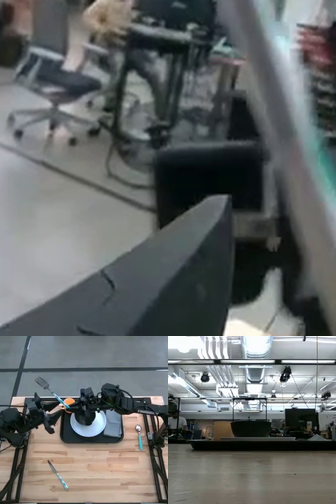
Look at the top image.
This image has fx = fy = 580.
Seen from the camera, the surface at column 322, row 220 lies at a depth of 0.4 ft.
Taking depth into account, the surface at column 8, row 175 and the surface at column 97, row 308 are 12.5 ft apart.
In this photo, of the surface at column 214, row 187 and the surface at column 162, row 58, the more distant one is the surface at column 162, row 58.
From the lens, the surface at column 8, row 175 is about 12.4 ft away.
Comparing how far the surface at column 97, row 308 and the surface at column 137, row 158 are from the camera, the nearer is the surface at column 97, row 308.
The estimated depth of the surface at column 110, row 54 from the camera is 13.5 ft.
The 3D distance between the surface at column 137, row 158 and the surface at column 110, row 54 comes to 2.4 ft.
